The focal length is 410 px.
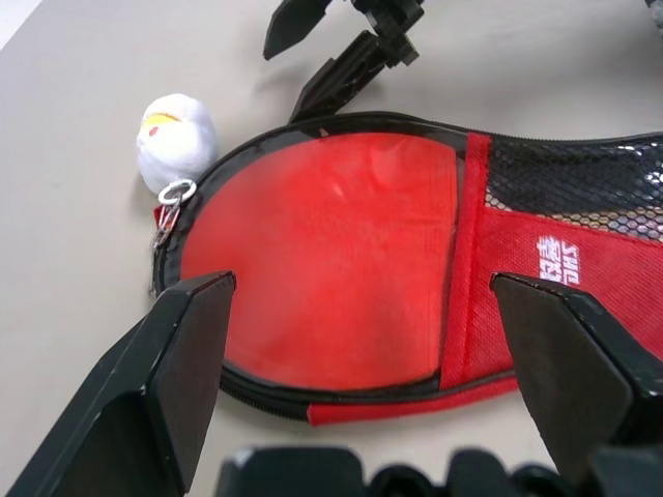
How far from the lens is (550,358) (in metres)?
0.078

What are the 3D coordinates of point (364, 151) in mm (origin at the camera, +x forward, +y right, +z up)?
(213, 17, 52)

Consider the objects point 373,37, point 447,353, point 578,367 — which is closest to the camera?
point 578,367

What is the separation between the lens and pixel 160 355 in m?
0.063

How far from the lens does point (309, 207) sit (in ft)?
0.672

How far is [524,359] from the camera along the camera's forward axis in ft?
0.289

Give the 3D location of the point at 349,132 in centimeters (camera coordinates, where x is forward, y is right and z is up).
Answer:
(22.3, 1.0, 6.5)

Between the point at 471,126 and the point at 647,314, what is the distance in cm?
13.9

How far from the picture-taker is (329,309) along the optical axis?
17.2 cm

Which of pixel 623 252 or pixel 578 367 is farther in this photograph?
pixel 623 252

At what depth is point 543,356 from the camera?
8.0 cm

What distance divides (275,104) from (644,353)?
10.45 inches

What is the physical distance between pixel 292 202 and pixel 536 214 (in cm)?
11.5

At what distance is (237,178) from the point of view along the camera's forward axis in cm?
22.4

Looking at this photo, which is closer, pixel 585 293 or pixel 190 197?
pixel 585 293

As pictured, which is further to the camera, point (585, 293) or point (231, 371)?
point (231, 371)

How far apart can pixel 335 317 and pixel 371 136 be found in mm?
101

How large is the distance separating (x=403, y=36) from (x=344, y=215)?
0.104 metres

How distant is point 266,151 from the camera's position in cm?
23.0

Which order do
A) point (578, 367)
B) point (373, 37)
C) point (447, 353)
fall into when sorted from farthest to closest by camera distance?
point (373, 37) → point (447, 353) → point (578, 367)

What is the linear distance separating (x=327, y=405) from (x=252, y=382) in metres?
0.033

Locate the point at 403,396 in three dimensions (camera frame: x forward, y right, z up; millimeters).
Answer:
(151, 27, -54)

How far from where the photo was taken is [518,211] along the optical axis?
18.6 centimetres
